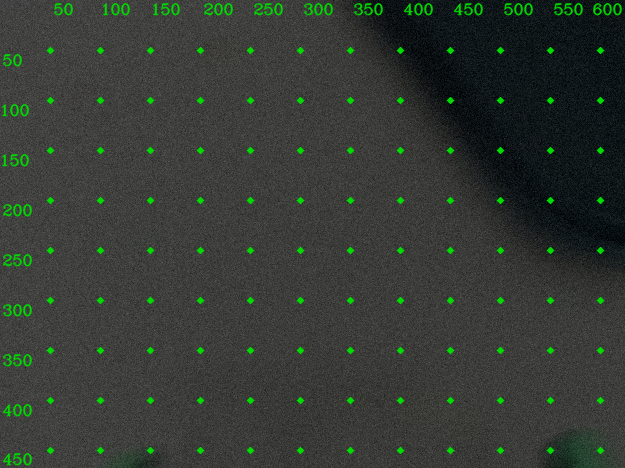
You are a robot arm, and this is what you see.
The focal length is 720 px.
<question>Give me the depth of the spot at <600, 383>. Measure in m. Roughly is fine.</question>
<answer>Maybe 0.23 metres.</answer>
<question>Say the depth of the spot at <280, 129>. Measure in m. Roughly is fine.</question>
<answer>Around 0.26 metres.</answer>
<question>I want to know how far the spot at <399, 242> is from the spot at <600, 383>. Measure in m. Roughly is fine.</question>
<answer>About 0.09 metres.</answer>
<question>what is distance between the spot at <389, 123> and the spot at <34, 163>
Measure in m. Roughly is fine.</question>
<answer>0.14 metres or so.</answer>
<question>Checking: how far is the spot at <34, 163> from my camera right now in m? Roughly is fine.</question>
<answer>Approximately 0.28 metres.</answer>
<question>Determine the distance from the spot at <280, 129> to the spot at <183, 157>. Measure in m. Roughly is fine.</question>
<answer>It's about 0.04 metres.</answer>
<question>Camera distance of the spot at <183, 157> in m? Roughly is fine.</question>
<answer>Around 0.27 metres.</answer>
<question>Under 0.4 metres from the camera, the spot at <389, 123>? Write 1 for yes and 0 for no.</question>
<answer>1</answer>
